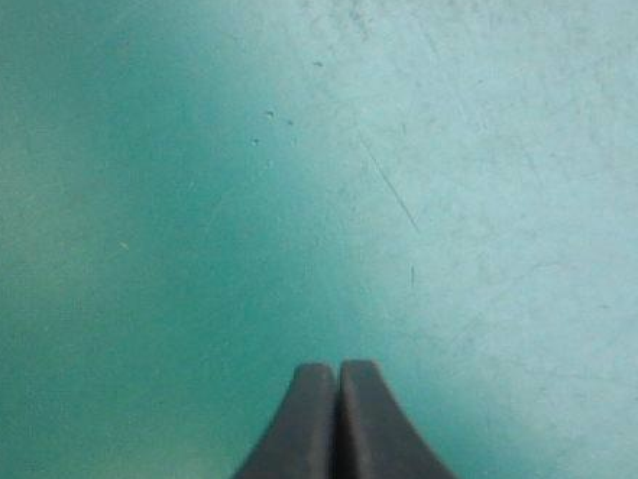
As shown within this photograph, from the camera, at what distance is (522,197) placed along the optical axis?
274 mm

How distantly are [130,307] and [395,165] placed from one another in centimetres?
12.2

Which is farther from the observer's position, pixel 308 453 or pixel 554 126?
pixel 554 126

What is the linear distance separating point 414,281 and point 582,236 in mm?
64

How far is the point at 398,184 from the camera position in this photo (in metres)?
0.28

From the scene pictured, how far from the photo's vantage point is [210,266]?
291mm

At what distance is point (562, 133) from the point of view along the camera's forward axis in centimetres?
27.6

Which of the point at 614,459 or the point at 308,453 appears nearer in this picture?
the point at 308,453

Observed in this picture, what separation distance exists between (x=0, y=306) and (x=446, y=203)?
0.618ft

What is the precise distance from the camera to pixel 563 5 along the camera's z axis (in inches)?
11.32

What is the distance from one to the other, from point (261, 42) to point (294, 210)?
0.08 m

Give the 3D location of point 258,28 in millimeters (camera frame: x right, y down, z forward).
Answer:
(-26, -92, 309)

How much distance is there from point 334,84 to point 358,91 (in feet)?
0.03

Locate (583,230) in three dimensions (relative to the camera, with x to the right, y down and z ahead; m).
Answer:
(0.099, -0.003, 0.267)

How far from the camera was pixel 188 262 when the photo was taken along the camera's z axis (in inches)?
11.54

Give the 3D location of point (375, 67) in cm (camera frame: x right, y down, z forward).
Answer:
(2.4, -7.2, 29.7)

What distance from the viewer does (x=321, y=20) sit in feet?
1.00

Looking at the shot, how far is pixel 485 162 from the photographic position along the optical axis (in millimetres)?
279

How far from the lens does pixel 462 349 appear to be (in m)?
0.27

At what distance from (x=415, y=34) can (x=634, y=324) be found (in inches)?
5.62
